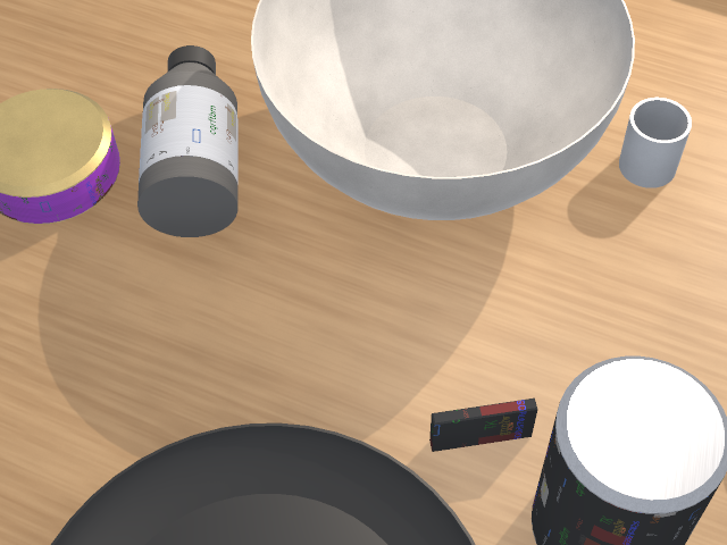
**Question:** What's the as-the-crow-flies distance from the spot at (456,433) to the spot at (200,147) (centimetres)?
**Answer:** 21.7

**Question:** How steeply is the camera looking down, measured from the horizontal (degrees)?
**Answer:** 56

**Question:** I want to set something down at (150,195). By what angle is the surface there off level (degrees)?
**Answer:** 89

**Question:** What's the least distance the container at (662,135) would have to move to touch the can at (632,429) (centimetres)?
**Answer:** 18.5

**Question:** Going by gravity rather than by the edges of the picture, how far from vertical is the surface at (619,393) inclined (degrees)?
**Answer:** 90

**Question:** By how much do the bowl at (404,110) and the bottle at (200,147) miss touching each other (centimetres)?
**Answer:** 3.4

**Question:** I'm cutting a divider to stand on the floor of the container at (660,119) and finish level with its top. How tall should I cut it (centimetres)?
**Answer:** 3.8

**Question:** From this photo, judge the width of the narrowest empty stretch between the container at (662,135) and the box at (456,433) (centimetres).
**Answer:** 18.0

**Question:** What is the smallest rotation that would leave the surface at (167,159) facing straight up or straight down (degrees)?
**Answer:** 16

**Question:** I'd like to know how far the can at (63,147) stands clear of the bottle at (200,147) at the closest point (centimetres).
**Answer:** 1.8

